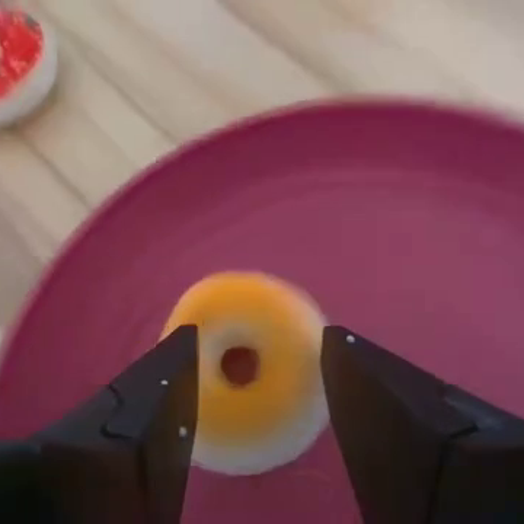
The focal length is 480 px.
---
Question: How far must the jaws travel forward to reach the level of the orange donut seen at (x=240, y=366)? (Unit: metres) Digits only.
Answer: 0.012

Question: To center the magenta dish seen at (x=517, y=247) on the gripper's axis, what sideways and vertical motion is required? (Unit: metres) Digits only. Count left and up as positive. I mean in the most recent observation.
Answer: [-0.071, 0.014]

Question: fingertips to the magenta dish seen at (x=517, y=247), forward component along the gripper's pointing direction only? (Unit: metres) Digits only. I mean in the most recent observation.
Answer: 0.029

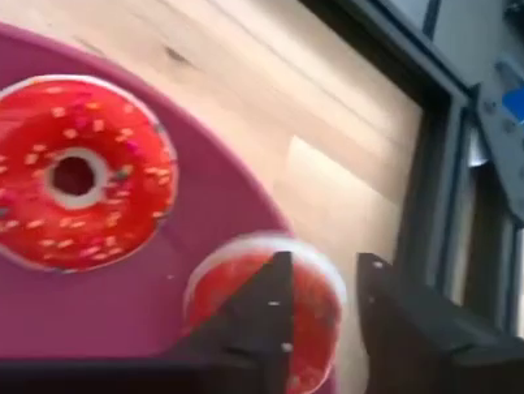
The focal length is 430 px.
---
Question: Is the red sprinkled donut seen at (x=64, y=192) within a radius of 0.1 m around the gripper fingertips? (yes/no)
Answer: yes

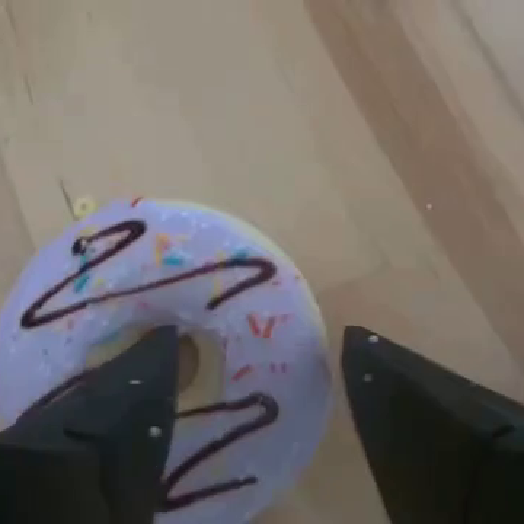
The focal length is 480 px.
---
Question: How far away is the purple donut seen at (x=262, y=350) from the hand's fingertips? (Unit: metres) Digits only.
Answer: 0.002

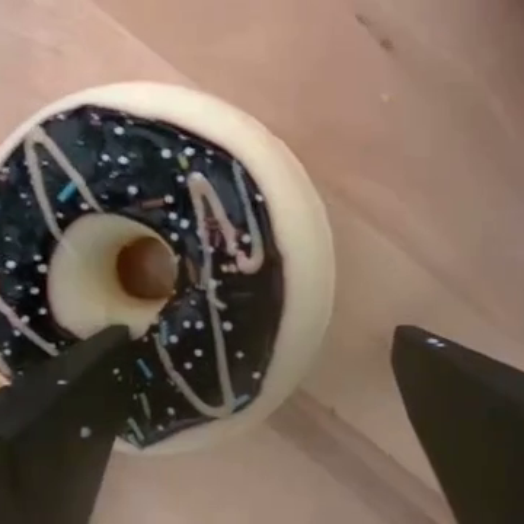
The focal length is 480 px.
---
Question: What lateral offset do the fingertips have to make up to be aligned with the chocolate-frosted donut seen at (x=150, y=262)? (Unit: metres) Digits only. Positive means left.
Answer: 0.028

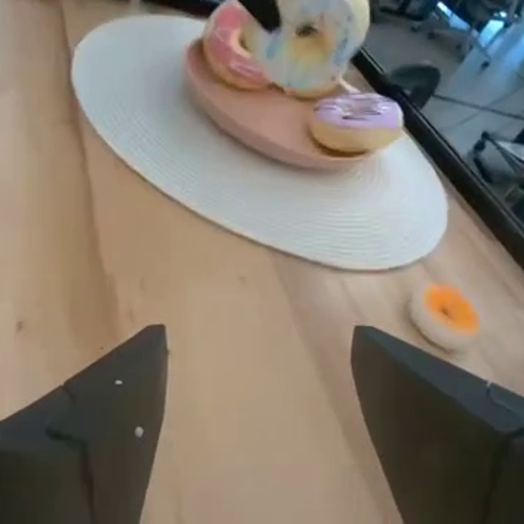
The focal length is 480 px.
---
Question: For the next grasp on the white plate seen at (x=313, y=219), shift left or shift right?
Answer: right

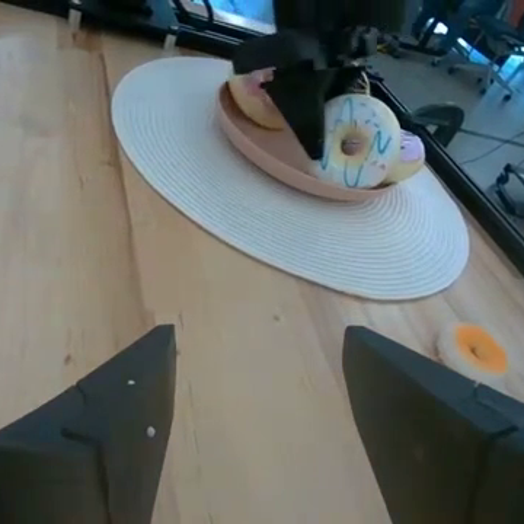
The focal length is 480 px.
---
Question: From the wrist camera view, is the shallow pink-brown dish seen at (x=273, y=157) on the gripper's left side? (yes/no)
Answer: no

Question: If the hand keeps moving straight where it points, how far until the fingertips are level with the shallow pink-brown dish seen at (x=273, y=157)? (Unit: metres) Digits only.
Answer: 0.306

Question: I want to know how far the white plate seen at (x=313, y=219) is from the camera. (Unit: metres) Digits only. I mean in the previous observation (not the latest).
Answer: 0.360

